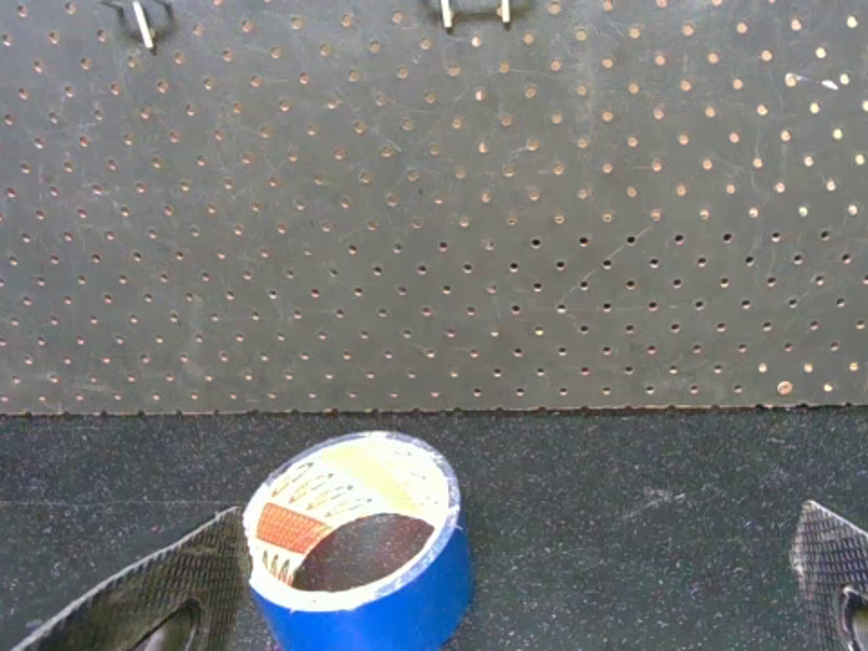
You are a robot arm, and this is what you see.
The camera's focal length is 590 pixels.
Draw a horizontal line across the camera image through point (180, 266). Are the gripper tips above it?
no
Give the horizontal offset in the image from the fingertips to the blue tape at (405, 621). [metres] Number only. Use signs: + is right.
-0.044
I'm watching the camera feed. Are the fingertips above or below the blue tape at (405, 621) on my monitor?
above
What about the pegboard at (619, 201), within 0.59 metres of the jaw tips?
yes
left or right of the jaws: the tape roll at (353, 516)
left
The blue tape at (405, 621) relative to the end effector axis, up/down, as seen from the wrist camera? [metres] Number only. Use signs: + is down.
+0.123
